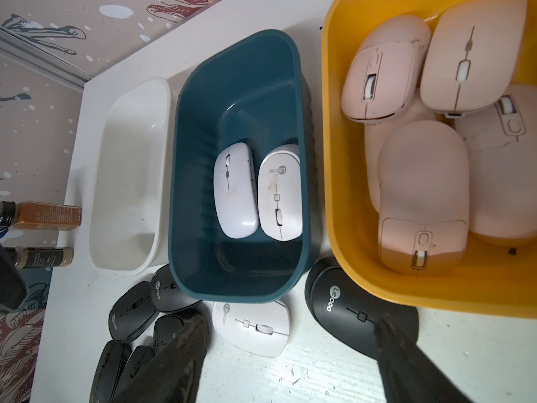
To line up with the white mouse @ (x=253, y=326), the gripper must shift left.
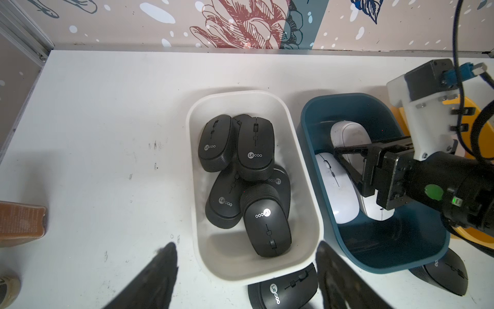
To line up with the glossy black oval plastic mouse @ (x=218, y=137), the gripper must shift left.
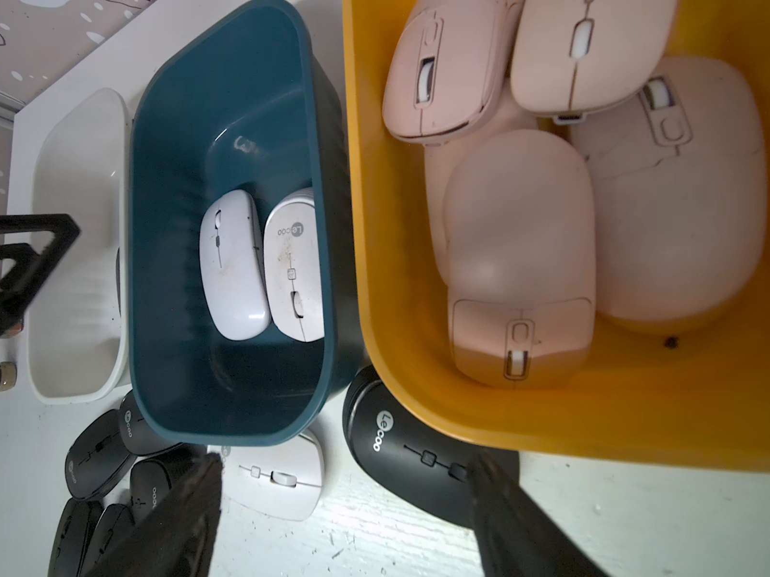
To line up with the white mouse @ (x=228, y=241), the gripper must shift left.
